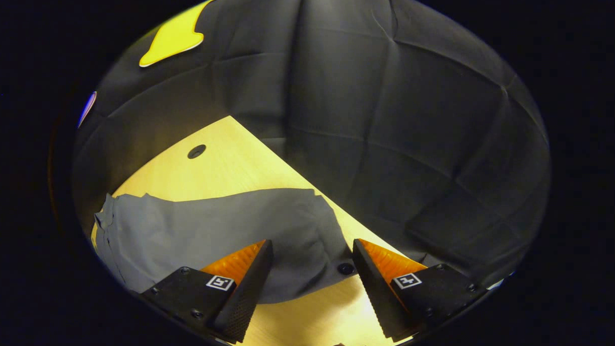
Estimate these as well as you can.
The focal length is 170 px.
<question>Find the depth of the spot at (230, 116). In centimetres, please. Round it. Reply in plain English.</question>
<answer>Close to 45 centimeters.</answer>
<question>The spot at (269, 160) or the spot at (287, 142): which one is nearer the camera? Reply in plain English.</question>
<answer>The spot at (269, 160) is closer to the camera.</answer>
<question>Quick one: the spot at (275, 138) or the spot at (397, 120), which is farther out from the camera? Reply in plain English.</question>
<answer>That's the spot at (275, 138).</answer>
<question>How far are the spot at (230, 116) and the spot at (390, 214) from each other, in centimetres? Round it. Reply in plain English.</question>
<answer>Around 69 centimeters.</answer>
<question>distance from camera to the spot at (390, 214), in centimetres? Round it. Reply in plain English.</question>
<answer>Somewhere near 54 centimeters.</answer>
